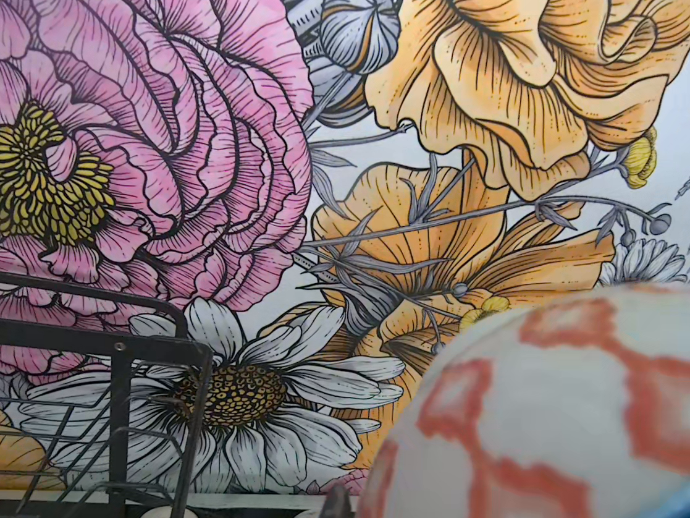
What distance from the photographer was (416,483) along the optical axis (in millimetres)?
60

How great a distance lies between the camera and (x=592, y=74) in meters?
0.297

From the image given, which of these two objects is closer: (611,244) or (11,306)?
(11,306)

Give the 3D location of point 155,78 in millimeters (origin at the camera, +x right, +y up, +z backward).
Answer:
(-116, 103, -267)

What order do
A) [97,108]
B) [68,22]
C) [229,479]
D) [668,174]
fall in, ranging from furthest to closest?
[229,479] > [668,174] > [97,108] > [68,22]

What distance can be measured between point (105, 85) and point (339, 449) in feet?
1.244

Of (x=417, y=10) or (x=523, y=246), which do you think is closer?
(x=417, y=10)

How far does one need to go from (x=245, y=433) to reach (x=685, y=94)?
1.566 ft

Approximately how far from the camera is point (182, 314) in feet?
1.140

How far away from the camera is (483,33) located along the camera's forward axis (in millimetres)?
277

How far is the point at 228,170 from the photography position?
0.977 ft

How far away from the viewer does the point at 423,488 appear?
59mm

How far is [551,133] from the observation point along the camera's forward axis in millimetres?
314

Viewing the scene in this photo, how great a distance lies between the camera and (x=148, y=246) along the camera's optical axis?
1.041 ft

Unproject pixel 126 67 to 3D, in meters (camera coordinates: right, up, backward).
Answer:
(-0.130, 0.107, -0.263)

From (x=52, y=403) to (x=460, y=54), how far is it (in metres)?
0.423

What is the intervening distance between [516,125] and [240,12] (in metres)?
0.201
